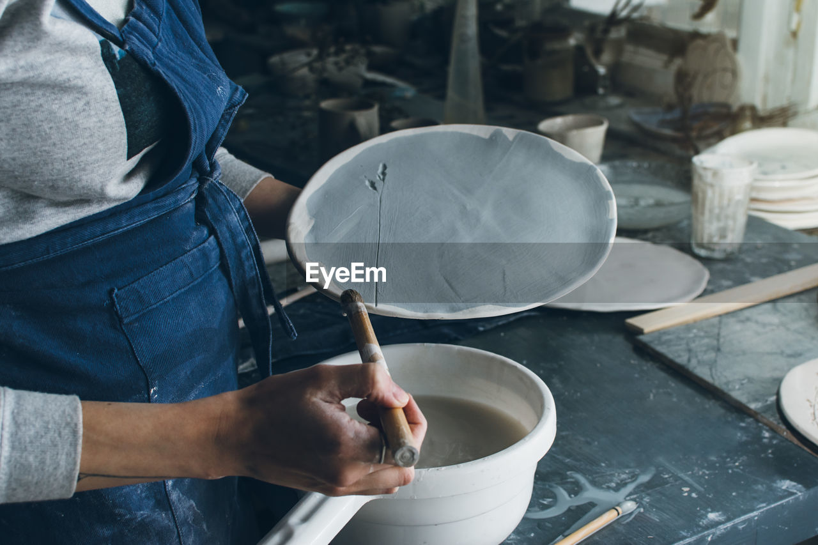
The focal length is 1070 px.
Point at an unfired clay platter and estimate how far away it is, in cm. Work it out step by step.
Position in the image: (456, 221)
Edges: (289, 223), (613, 218)
Size in the image = sqrt((613 - 289)^2 + (223 - 218)^2) = 324 px
Actual size: about 26.9 cm
Depth = focal length * actual size / size in the image = 1070 * 26.9 / 324 = 88.8 cm
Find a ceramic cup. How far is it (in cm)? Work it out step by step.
Position in the image: (720, 204)
Edges: (714, 259), (725, 155)
Size in the image = sqrt((725 - 714)^2 + (259 - 155)^2) = 105 px
Actual size: about 12.0 cm
Depth = focal length * actual size / size in the image = 1070 * 12.0 / 105 = 122.3 cm
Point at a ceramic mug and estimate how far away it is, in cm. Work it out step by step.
Position in the image: (578, 133)
Edges: (540, 122), (604, 140)
Size in the image = sqrt((604 - 540)^2 + (140 - 122)^2) = 66 px
Actual size: about 8.4 cm
Depth = focal length * actual size / size in the image = 1070 * 8.4 / 66 = 136.2 cm
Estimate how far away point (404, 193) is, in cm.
91.9
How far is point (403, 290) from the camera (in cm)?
84.4
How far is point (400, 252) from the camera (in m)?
0.87
